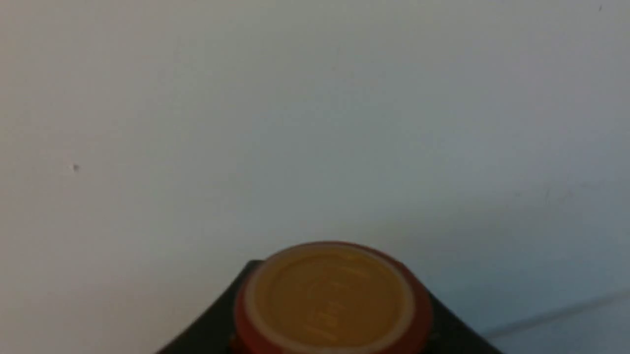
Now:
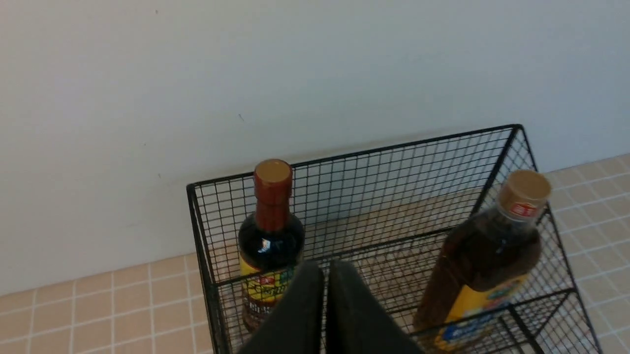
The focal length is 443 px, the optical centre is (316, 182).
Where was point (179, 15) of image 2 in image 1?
[106, 173]
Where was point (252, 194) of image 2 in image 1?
out of view
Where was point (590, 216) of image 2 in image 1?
out of view
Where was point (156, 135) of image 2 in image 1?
out of view
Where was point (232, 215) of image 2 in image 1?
out of view
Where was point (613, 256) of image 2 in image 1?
out of view
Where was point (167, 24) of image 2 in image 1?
[83, 192]
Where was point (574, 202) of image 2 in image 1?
out of view
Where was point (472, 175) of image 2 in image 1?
out of view
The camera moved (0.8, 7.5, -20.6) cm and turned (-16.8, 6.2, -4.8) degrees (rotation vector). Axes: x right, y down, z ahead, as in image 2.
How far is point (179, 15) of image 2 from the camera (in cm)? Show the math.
In image 1: (106, 173)
Lens distortion: small
With the camera's turn undone = (106, 173) rotated by (16.8, -6.2, 4.8) degrees = (36, 11)
Disparity in x = 36 - 179 = -143 px
Pixels from centre = 36 - 316 = -280 px
Depth = (focal length × move right - pixels from centre × move ahead) / disparity = (443 × 0.8 - (-280) × (-20.6)) / (-143) = (354.4 - 5768) / (-143) = -5413.6 / (-143) = 37.9 cm
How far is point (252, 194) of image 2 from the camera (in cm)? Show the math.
In image 1: out of view, so can't triangulate
Estimated depth ≈ 57.7 cm
